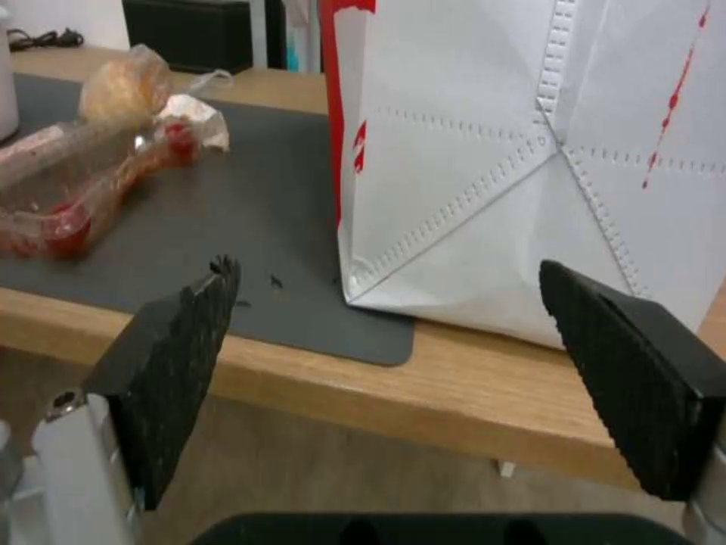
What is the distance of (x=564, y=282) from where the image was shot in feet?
0.37

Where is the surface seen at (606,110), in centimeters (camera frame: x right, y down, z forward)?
(11.3, -5.7, 17.0)

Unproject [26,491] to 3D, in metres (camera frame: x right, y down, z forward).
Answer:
(-0.060, 0.029, 0.065)

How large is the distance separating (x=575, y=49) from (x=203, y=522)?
1.04 meters

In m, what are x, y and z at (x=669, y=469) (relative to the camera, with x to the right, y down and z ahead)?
(0.063, 0.030, 0.075)

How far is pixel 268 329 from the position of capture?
0.24 m

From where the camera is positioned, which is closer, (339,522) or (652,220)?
(339,522)

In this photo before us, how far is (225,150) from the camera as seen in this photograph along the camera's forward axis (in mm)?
426

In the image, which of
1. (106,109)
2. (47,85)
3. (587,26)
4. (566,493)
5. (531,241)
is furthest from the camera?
(566,493)

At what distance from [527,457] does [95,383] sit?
0.20m

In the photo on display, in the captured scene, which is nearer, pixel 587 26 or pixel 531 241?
pixel 587 26

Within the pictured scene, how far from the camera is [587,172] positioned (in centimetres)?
18.0

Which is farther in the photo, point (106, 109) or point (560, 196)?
point (106, 109)

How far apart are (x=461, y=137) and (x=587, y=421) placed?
0.14m

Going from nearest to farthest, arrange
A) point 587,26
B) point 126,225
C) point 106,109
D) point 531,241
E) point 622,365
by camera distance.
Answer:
point 622,365 → point 587,26 → point 531,241 → point 126,225 → point 106,109

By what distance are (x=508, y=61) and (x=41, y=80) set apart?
2.374 feet

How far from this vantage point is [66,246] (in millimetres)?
258

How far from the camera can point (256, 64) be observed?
0.94 metres

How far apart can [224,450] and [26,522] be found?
108.7cm

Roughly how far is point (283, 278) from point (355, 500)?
82.4 cm

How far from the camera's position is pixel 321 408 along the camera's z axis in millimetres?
225

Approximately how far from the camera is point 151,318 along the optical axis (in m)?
0.10

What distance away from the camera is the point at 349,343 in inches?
9.35
